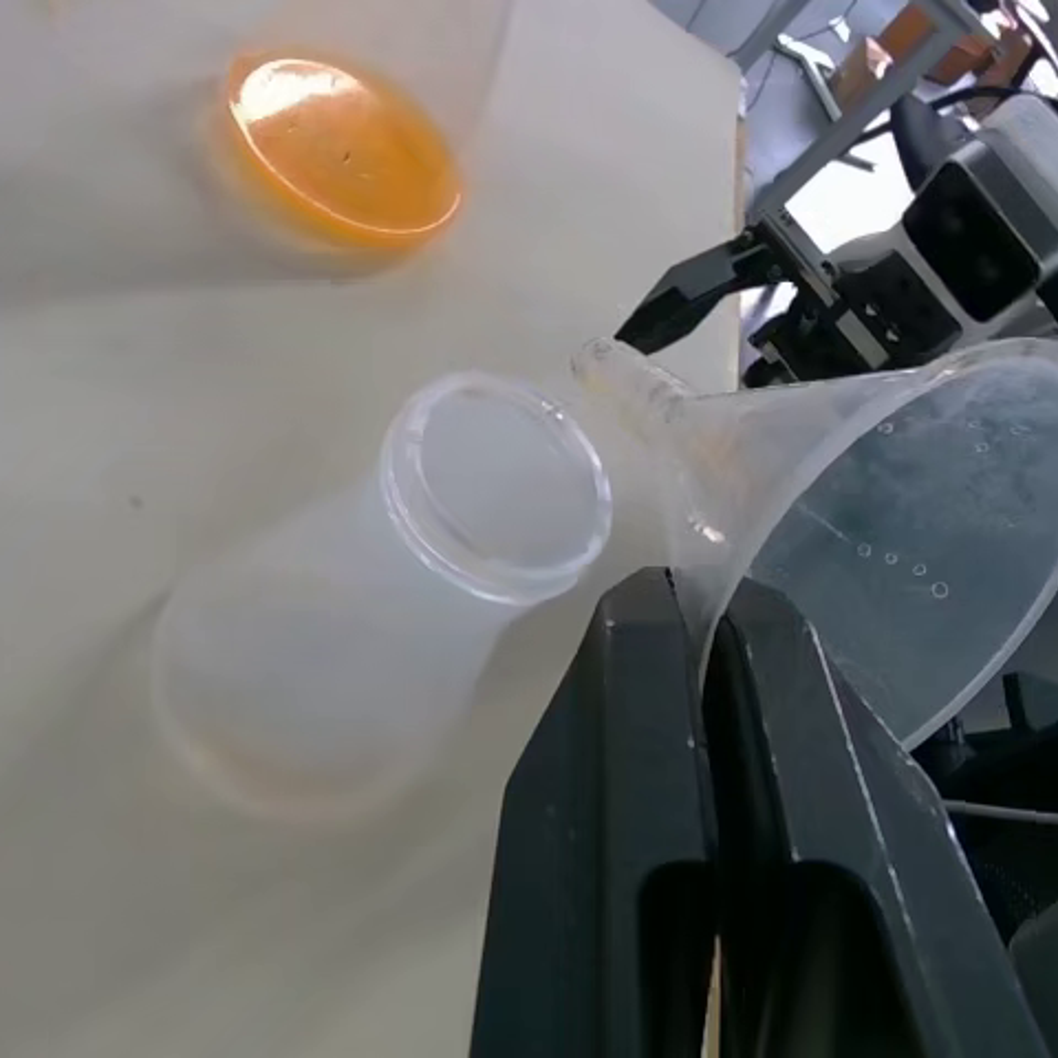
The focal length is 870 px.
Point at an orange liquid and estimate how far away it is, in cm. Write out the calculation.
Location: (336, 144)
Endpoints: (230, 120), (461, 192)
Size in pixels = √((461 - 230)² + (192 - 120)²) = 242 px
True size ≈ 8.7 cm
Distance = focal length · true size / size in pixels = 870 · 8.7 / 242 = 31.3 cm
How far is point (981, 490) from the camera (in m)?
0.127
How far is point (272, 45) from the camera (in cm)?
32.7
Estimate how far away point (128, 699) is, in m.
0.216
